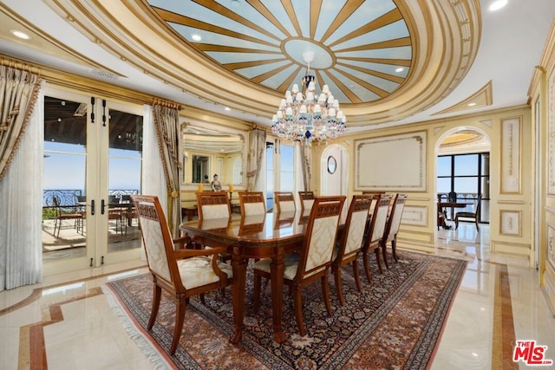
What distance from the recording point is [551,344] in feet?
5.82

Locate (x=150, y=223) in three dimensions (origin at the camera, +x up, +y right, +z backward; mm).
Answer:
(-278, -904, -1724)

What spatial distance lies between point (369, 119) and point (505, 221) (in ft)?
10.1

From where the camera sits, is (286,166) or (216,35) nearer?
(216,35)

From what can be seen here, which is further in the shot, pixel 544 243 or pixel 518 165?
pixel 518 165

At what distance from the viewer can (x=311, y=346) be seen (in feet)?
5.67

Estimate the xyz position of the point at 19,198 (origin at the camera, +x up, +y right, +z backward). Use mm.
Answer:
(-158, -2932, -2754)

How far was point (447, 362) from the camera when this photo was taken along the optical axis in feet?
5.23

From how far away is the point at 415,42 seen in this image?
8.89 ft

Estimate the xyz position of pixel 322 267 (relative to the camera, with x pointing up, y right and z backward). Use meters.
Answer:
(-0.71, 0.38, -2.09)

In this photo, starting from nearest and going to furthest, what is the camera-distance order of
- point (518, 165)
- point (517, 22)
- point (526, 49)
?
point (517, 22), point (526, 49), point (518, 165)

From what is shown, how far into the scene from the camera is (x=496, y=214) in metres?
4.44

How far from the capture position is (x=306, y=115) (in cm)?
311

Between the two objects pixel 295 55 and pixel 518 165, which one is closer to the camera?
pixel 295 55

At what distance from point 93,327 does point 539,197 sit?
5.07 m

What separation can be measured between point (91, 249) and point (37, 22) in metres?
2.69

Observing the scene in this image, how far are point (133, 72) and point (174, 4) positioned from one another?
1.28 meters

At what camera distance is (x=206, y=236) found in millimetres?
2111

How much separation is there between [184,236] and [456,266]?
3783mm

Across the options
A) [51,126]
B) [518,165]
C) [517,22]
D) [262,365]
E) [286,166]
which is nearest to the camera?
[262,365]

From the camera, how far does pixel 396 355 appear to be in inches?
65.0

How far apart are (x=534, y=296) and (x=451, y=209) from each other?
680 centimetres

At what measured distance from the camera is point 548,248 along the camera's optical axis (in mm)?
2605
